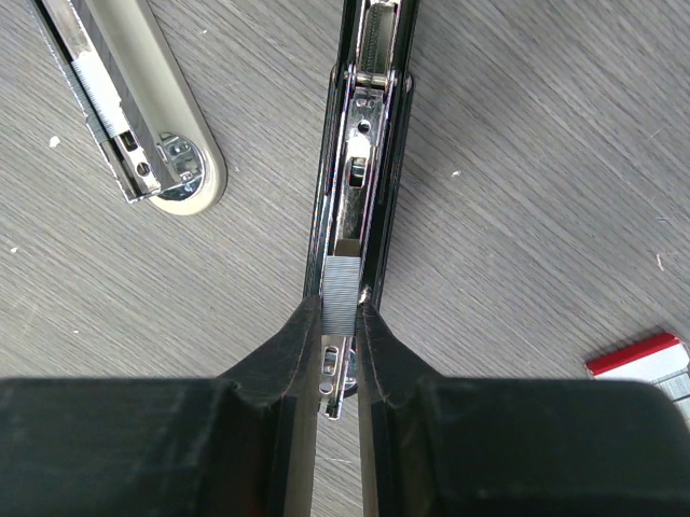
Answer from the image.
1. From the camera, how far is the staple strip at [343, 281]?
14.6 cm
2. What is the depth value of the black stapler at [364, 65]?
13.9 cm
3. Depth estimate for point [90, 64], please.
14.2 cm
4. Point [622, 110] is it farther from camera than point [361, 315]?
yes
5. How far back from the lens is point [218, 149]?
17.8 cm
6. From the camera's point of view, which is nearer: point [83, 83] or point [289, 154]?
point [83, 83]
